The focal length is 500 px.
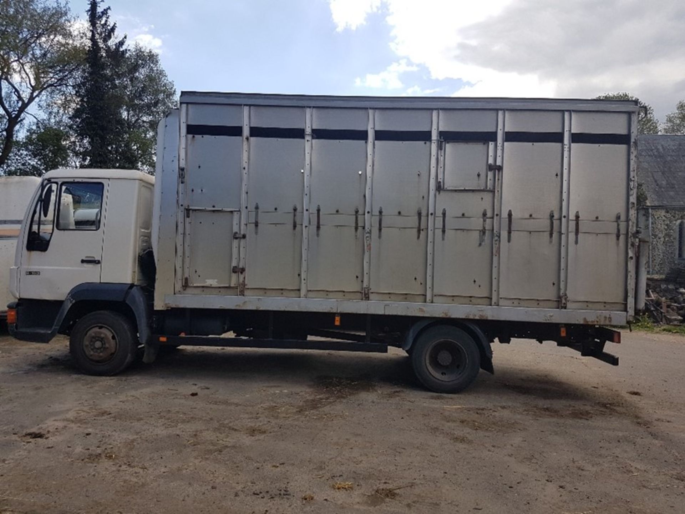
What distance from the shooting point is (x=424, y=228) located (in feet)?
21.3

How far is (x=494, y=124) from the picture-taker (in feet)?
21.4

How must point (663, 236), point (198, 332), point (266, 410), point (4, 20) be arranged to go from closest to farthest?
point (266, 410) < point (198, 332) < point (4, 20) < point (663, 236)

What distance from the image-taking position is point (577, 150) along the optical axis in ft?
21.0

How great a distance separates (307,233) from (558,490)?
4.00 meters

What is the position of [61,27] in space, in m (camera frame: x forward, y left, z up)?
(22.30, 12.42, 10.16)

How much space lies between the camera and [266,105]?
6695mm

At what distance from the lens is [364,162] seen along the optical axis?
6.59 meters

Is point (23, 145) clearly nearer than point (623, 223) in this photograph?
No

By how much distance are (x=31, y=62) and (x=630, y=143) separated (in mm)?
24186

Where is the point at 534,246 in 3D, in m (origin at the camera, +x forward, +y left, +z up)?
(6.40, -2.44, 0.13)

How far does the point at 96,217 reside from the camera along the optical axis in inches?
275

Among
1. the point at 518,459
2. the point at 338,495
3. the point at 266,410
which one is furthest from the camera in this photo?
the point at 266,410

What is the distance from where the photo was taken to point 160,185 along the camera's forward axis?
22.1 ft

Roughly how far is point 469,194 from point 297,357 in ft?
13.6

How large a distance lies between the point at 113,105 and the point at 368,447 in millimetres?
25003

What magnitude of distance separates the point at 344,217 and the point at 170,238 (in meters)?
2.32

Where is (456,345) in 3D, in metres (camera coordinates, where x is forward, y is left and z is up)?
(6.59, -1.49, -1.16)

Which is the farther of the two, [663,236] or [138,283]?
[663,236]

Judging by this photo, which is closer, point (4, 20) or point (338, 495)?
point (338, 495)

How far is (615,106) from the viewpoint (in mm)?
6383

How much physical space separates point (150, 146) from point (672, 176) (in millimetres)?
27495

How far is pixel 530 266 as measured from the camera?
639 centimetres
